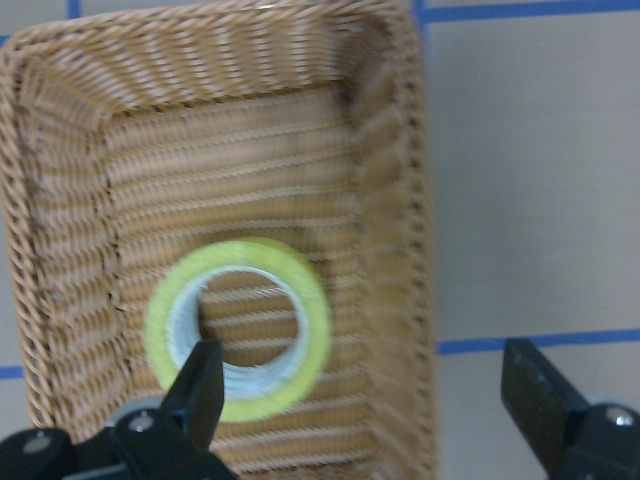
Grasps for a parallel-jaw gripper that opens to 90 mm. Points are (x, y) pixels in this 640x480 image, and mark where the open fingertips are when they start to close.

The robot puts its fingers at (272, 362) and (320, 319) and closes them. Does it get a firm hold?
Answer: No

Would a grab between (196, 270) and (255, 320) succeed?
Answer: No

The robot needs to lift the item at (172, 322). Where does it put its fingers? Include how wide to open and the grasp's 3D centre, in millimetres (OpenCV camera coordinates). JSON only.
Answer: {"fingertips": [[170, 242], [229, 299]], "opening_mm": 57, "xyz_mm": [-88, 22, 322]}

